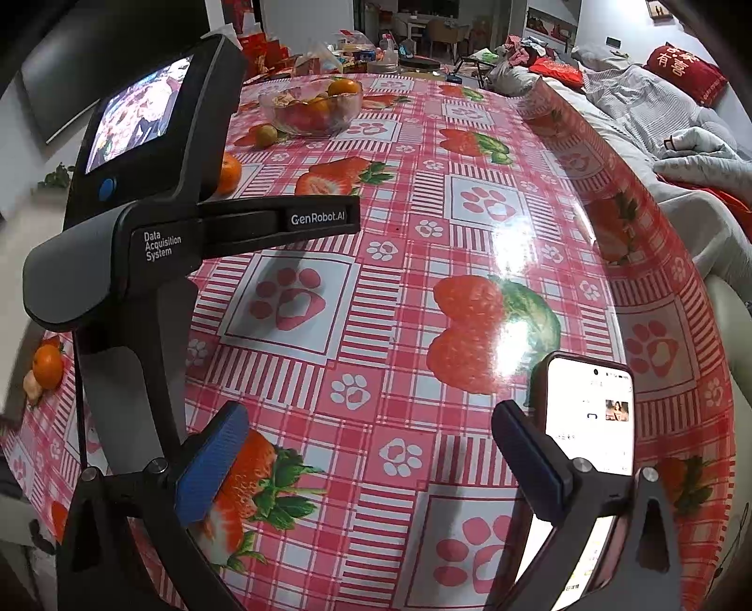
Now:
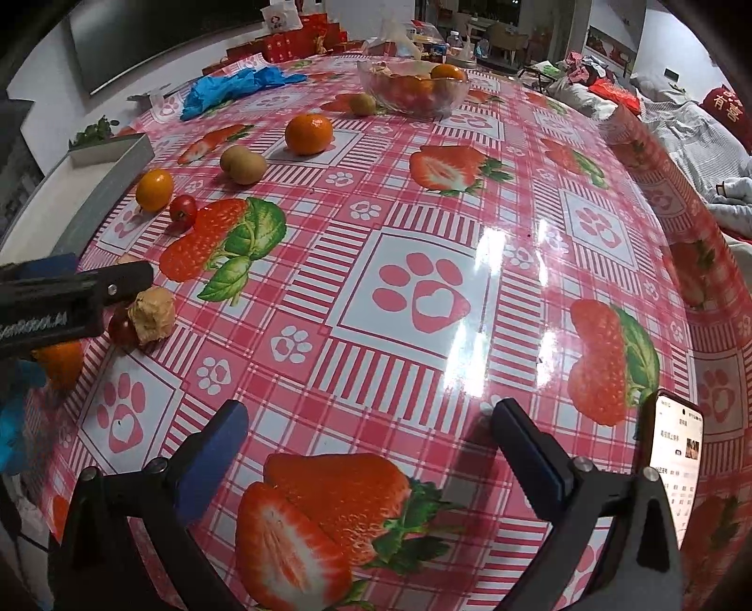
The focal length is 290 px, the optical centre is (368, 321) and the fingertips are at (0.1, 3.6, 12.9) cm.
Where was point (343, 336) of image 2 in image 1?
[227, 342]
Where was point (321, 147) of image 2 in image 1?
[225, 186]
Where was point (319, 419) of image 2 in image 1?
[212, 404]
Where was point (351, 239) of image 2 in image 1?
[238, 264]
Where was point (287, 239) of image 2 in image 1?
[194, 273]
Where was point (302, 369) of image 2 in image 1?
[202, 369]
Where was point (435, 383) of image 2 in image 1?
[291, 369]
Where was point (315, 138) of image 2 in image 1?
[221, 179]
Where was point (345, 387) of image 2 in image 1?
[228, 379]
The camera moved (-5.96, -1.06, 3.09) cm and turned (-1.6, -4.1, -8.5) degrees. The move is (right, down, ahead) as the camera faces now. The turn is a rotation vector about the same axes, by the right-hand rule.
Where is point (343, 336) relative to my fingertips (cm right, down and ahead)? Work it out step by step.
In image 1: (227, 342)
Lens distortion: too large to triangulate
Estimated depth ≈ 12.8 cm
Right of the camera = (x − centre x) × depth ÷ focal length = (343 − 368) × 12.8 ÷ 290 = -1.1 cm
Down from the camera = (y − centre y) × depth ÷ focal length = (336 − 321) × 12.8 ÷ 290 = 0.7 cm
From the fingertips = (right, down, depth) − fingertips = (-1.1, 0.7, 12.8) − (0.1, 3.6, 12.9) = (-1.2, -2.9, -0.1) cm
Between the fingers? no
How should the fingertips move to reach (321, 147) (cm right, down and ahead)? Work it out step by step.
In image 1: (225, 186)
Lens distortion: too large to triangulate
Estimated depth ≈ 19.7 cm
Right of the camera ≈ -3.8 cm
Down from the camera ≈ -13.7 cm
From the fingertips = (right, down, depth) − fingertips = (-3.8, -13.7, 19.7) − (0.1, 3.6, 12.9) = (-3.9, -17.3, 6.8) cm
Between the fingers? no
